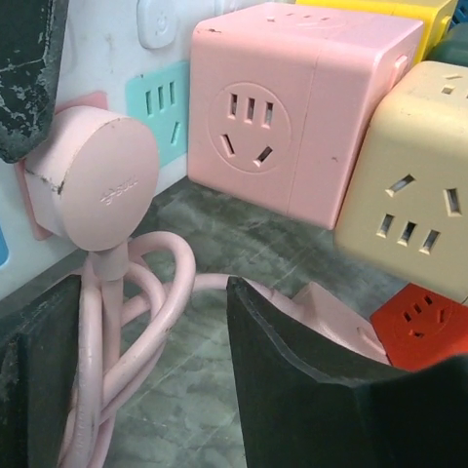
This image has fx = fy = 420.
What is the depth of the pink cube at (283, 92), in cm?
13.4
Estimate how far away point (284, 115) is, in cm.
12.9
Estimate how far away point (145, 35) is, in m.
0.123
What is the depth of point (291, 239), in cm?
25.2
